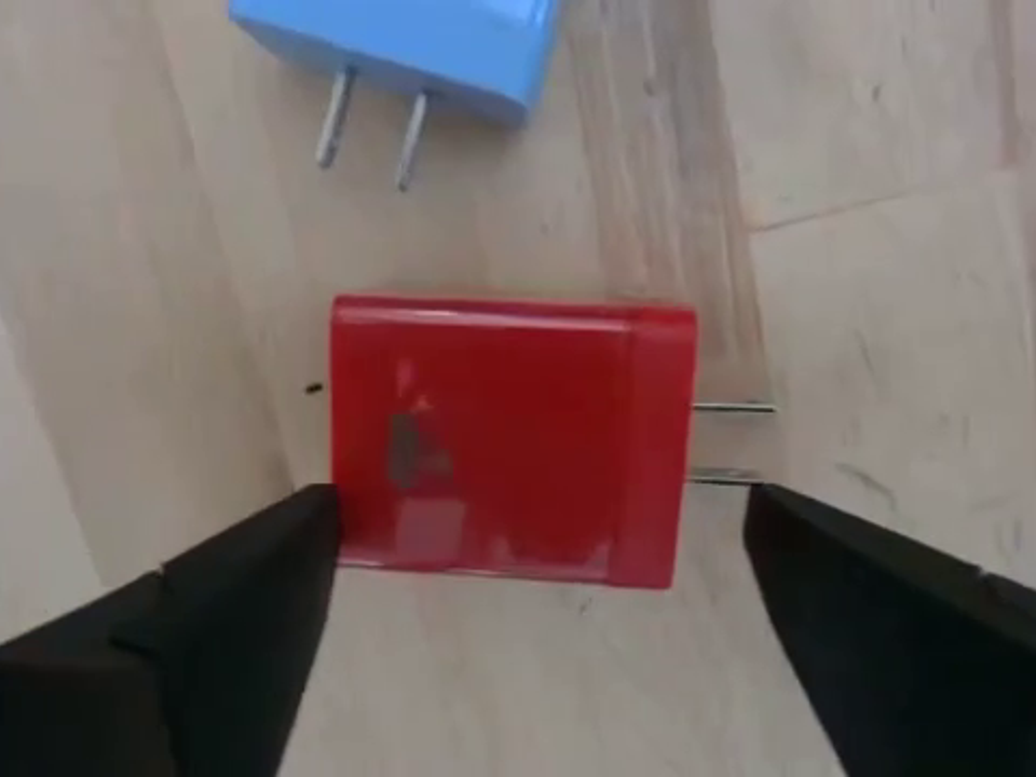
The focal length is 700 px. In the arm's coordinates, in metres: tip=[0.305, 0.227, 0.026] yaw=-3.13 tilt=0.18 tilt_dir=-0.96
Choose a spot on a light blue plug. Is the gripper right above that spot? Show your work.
Light blue plug: at (409, 46)
Going straight down, the gripper lands at: (542, 511)
Gap right in the picture: about -0.019 m
Gap up in the picture: about 0.066 m
Picture right, in the arm's axes = (cos(yaw), sin(yaw)) = (cos(-3.13), sin(-3.13)) = (-1.000, -0.012)
Picture up, in the arm's axes = (-sin(yaw), cos(yaw)) = (0.012, -1.000)
Move = gap right * picture right + gap up * picture up = -0.019 * (-1.000, -0.012) + 0.066 * (0.012, -1.000) = (0.020, -0.066) m
Target = tip + move = (0.305, 0.227) + (0.020, -0.066) = (0.325, 0.161) m
Length of the move = sqrt(0.020^2 + (-0.066)^2) = 0.069 m
Lined up (within 0.02 m)? 0.069 >= 0.02, so no
